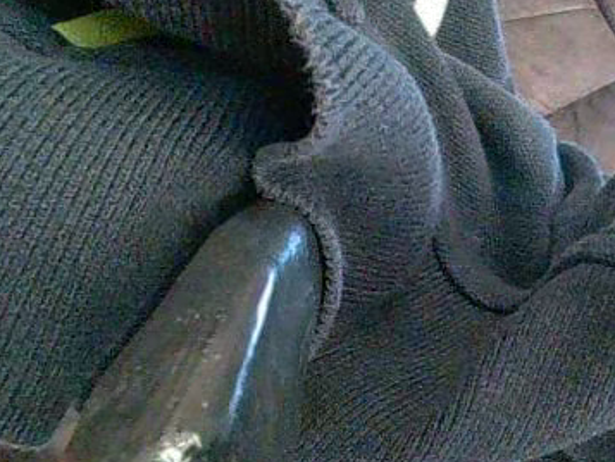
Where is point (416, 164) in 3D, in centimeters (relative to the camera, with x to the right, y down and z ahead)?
(1.6, -1.0, 10.2)

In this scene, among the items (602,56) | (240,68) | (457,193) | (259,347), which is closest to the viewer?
(259,347)

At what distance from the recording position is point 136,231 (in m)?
0.09

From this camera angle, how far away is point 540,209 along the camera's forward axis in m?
0.14

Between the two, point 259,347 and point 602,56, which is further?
point 602,56

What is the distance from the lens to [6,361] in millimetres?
82

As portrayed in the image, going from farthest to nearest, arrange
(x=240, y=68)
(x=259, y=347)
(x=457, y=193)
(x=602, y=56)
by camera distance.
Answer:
(x=602, y=56)
(x=457, y=193)
(x=240, y=68)
(x=259, y=347)

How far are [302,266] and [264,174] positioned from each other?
1.4cm

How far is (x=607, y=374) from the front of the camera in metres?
0.10

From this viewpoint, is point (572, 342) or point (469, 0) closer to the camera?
point (572, 342)

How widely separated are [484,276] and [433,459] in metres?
0.03

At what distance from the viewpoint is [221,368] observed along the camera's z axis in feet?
0.21

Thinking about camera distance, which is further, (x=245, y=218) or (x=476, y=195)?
(x=476, y=195)

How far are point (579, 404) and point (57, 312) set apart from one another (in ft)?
0.23

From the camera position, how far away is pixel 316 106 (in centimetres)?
8.9

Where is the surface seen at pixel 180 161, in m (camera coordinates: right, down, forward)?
(-0.016, -0.009, 0.090)

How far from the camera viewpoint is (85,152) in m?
0.09

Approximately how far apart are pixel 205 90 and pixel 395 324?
0.151ft

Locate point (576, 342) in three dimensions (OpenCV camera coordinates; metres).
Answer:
(0.040, 0.016, 0.100)

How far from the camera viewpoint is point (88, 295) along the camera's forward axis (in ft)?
0.27

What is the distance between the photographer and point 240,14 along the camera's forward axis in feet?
0.29

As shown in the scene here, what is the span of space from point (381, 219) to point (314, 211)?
1.4 cm

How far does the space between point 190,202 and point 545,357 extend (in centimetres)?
5.6
